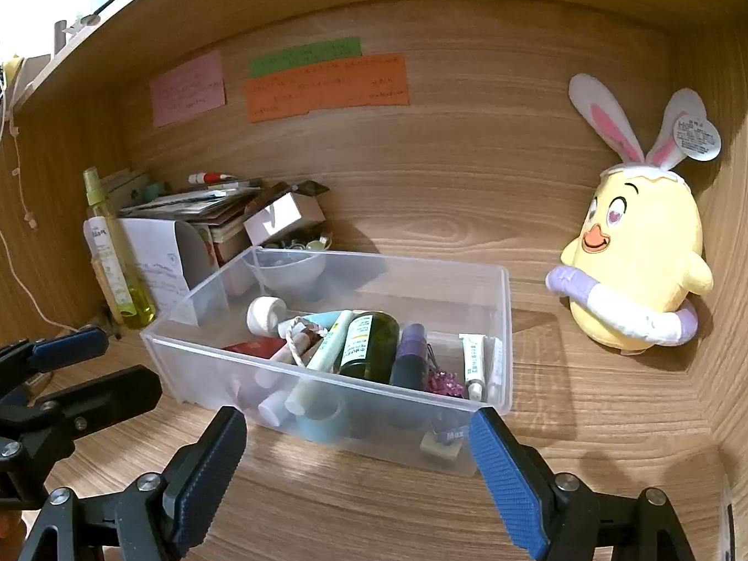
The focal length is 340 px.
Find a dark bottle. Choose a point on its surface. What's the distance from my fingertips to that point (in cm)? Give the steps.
Where the fingertips would meet: pixel (358, 420), depth: about 12.9 cm
Dark bottle: pixel (372, 338), depth: about 24.6 cm
Ahead = object depth - fingertip depth = 24.6 - 12.9 = 11.7 cm
Right of the fingertips: about 1.1 cm
Down from the fingertips: about -2.7 cm
Distance = sqrt(ahead^2 + right^2 + down^2) = sqrt(11.7^2 + 1.1^2 + (-2.7)^2) = 12.1 cm
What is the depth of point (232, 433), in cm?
10.2
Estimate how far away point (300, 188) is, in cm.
36.6
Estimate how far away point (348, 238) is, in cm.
43.2
